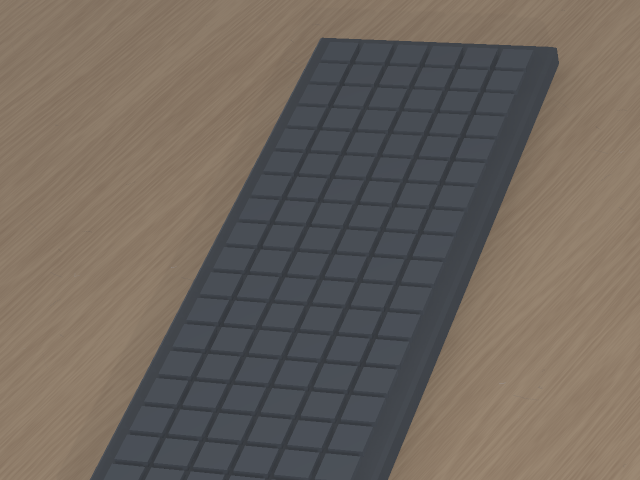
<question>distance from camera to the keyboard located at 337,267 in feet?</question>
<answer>4.3</answer>
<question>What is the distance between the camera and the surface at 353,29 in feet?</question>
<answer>4.9</answer>
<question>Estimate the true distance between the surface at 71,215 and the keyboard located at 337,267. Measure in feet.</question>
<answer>0.6</answer>
